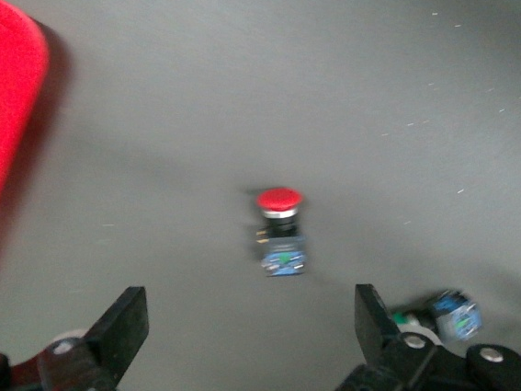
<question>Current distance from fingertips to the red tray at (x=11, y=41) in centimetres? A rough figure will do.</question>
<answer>32 centimeters</answer>
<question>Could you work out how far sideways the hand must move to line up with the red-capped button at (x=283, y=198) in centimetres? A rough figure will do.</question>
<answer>right 2 centimeters</answer>
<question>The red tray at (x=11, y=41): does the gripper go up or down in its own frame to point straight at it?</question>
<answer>up</answer>
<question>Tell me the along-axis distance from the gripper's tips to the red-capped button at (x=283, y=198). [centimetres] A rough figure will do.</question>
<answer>17 centimeters</answer>
